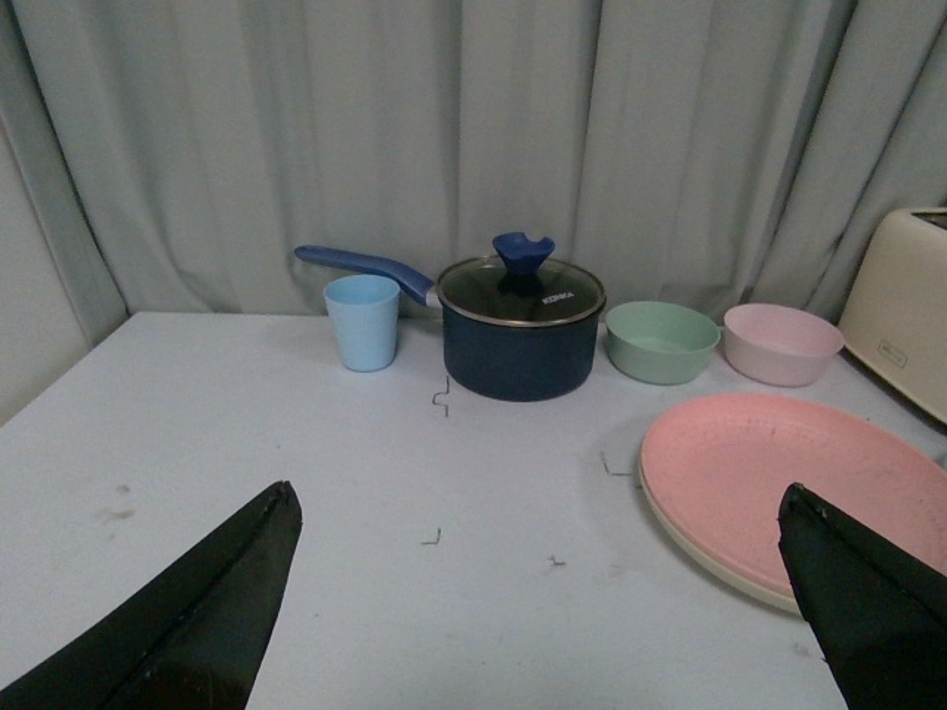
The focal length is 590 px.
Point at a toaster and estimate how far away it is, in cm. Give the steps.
Pixel: (892, 324)
Opposite edges: (892, 212), (892, 385)
Apparent span = 385 - 212 = 173 px
True span ≈ 18.0 cm
Distance from the camera = focal length × true span / apparent span = 590 × 18.0 / 173 = 61.4 cm
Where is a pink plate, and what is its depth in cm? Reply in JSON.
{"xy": [721, 454], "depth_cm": 50.3}
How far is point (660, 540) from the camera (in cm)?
42.7
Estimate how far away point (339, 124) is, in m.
0.581
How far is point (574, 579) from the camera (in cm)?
39.8
